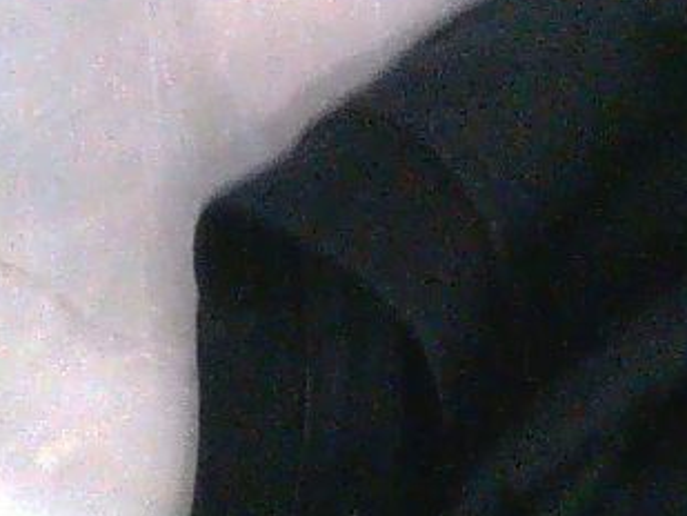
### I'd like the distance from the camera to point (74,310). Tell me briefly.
15 cm from the camera.

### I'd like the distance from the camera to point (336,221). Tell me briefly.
13 cm from the camera.

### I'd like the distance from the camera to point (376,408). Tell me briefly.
15 cm from the camera.

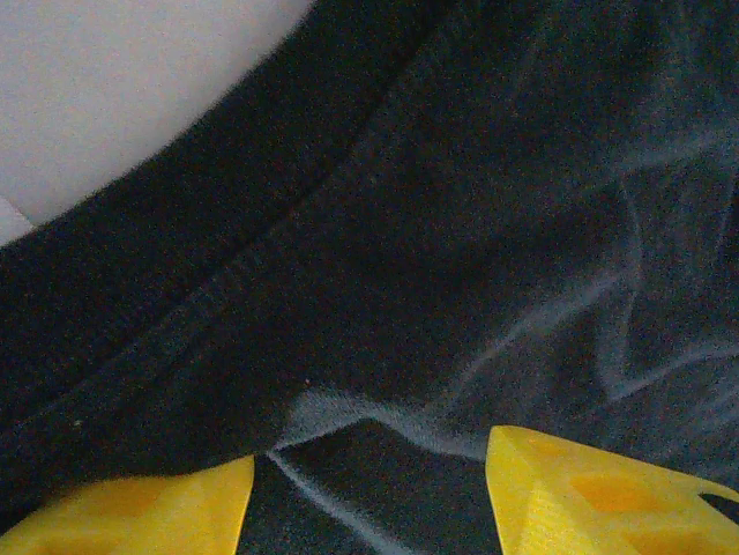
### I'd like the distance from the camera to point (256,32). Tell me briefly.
7 cm from the camera.

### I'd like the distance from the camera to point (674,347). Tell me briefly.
17 cm from the camera.

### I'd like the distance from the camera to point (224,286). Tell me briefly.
7 cm from the camera.

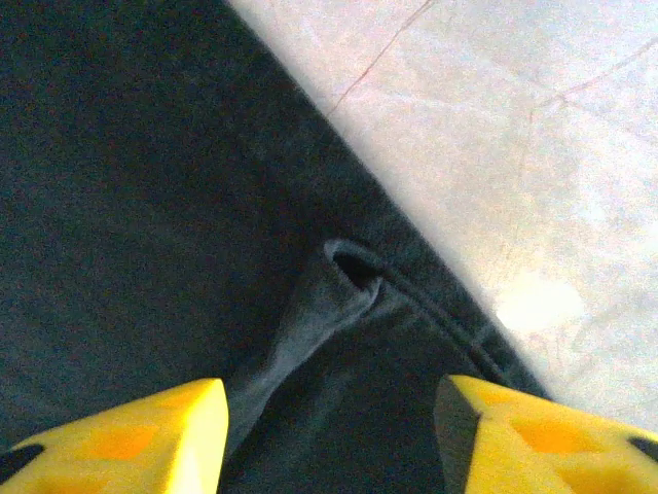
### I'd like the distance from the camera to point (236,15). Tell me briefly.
10 cm from the camera.

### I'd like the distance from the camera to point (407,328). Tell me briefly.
12 cm from the camera.

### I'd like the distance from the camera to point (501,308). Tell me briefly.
11 cm from the camera.

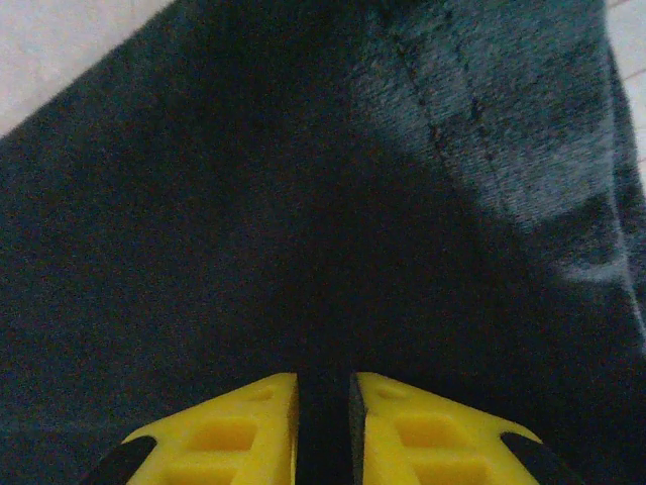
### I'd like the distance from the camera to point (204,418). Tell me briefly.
7 cm from the camera.

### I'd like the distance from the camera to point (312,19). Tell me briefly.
6 cm from the camera.

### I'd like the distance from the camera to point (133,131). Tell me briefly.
8 cm from the camera.

